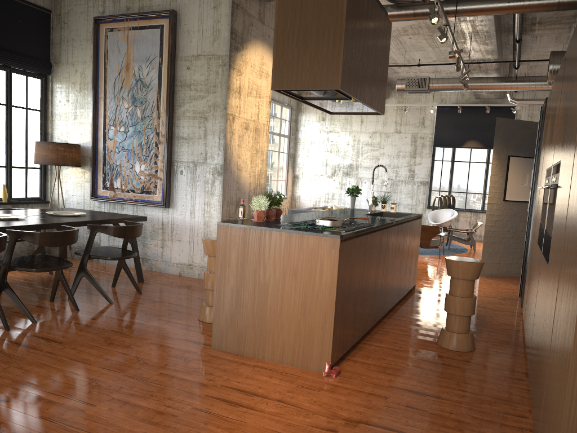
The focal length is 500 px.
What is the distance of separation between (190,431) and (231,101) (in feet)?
18.2

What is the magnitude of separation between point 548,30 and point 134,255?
1000 cm

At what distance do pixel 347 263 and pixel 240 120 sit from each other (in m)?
4.26

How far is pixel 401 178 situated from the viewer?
1772cm

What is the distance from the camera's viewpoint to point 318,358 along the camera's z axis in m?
4.49

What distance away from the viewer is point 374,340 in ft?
18.1

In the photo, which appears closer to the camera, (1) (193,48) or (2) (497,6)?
(2) (497,6)

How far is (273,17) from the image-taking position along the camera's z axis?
8.74m

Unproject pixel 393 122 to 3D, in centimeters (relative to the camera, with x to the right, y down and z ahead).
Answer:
(370, -390, 1770)

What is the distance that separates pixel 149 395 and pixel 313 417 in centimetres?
127

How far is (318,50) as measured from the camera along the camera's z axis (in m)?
4.34

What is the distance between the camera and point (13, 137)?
340 inches

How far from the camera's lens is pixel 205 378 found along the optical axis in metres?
4.22

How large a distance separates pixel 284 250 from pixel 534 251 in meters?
3.15

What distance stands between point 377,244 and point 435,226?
22.5 feet

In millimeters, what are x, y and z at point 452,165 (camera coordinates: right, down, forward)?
(5590, -2292, 17056)

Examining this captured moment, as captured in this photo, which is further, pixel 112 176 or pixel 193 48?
pixel 112 176

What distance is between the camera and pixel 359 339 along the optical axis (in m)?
5.52

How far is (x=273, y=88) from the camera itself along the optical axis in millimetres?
4537

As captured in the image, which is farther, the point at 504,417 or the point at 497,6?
the point at 497,6

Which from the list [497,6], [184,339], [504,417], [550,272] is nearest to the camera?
[550,272]

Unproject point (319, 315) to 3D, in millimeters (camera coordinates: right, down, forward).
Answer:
(274, 738, 4454)

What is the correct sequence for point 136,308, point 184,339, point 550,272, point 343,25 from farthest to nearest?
point 136,308 → point 184,339 → point 343,25 → point 550,272
